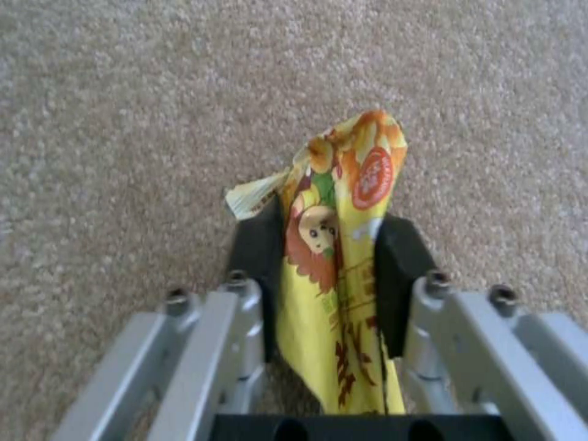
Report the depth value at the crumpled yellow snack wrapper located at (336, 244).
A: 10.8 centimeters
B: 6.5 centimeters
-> A
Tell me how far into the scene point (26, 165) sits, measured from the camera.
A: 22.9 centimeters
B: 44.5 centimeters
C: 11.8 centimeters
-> C
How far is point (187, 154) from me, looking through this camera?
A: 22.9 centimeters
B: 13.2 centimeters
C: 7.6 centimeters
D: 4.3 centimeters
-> B
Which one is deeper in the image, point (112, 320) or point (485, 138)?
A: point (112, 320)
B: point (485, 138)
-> B
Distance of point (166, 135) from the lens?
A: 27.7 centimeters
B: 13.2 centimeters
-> B
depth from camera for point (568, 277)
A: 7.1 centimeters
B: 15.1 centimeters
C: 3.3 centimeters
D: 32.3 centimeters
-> B
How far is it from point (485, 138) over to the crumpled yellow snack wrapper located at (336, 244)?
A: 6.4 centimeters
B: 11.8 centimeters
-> B
